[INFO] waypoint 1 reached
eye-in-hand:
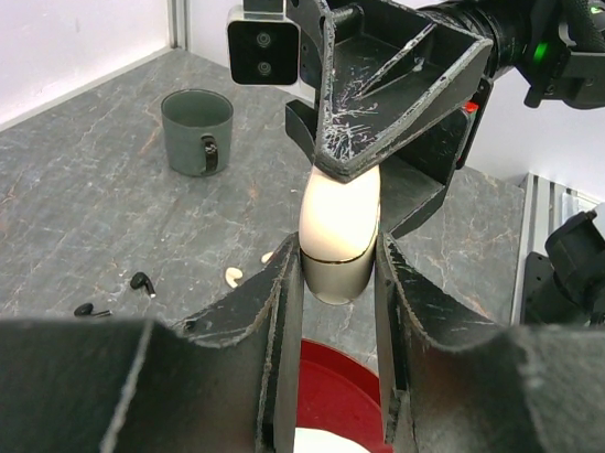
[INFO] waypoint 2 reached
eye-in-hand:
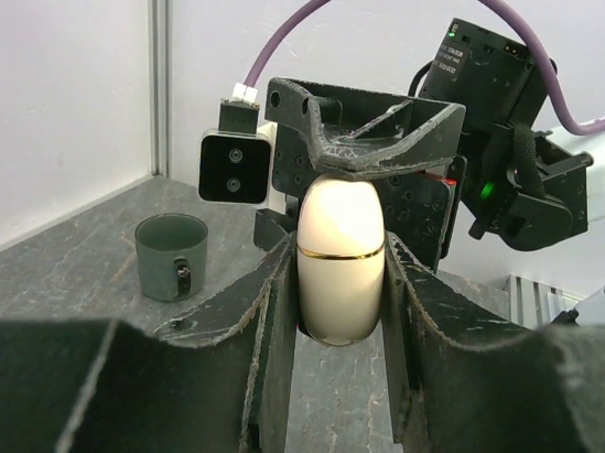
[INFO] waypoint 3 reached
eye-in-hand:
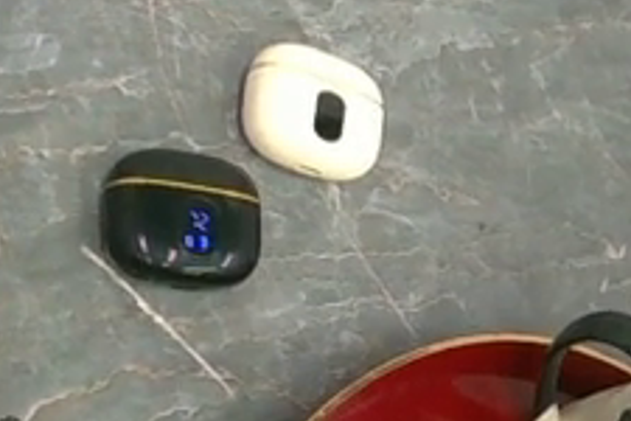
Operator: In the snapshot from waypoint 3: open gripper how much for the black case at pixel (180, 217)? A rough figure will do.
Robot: 2 inches
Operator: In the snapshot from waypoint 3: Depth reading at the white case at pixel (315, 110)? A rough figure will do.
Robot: 15 inches
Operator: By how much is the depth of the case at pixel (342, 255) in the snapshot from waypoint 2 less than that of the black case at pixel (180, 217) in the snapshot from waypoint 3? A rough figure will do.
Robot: 9 inches
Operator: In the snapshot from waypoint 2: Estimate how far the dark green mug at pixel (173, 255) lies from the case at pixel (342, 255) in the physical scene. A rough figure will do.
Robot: 18 inches
